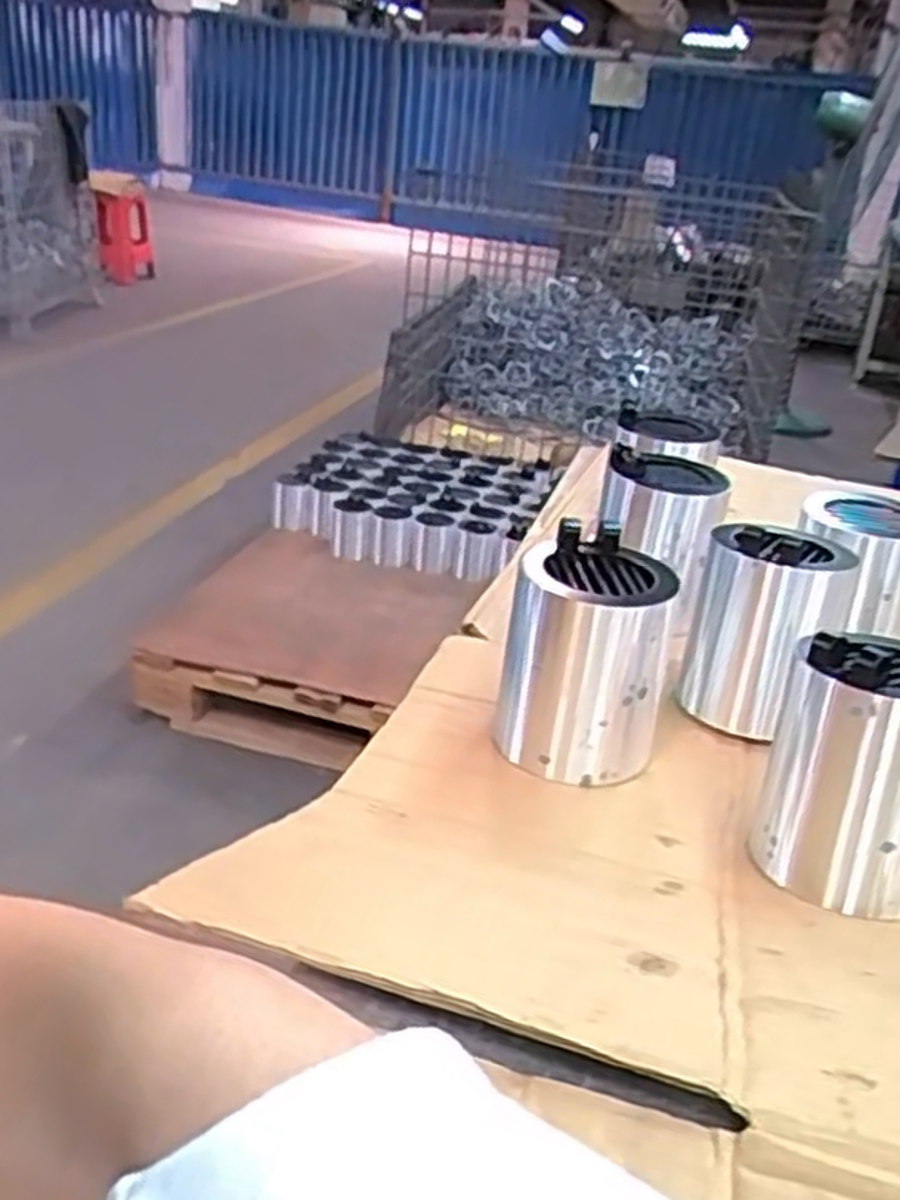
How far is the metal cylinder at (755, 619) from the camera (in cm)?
64.6
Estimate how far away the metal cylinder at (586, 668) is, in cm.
58.8
